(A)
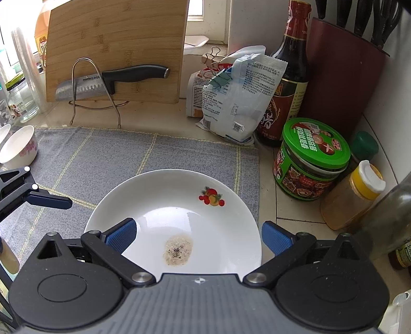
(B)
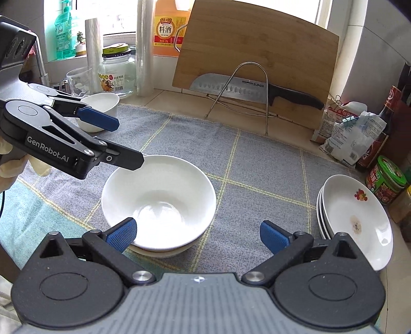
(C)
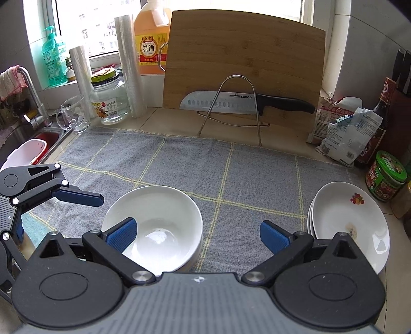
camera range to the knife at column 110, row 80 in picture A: 0.29 metres
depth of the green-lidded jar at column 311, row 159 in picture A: 0.20 metres
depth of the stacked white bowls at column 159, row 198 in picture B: 0.20 metres
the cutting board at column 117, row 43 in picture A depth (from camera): 0.27 metres
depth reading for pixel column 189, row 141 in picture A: 0.32 metres
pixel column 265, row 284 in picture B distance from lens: 0.05 metres
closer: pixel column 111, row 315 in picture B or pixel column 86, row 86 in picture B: pixel column 111, row 315 in picture B
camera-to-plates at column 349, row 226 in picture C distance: 0.24 metres
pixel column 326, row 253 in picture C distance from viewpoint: 0.07 metres
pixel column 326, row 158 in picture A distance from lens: 0.20 metres
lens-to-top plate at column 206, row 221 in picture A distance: 0.21 metres
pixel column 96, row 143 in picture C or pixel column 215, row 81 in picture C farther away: pixel column 96, row 143 in picture C
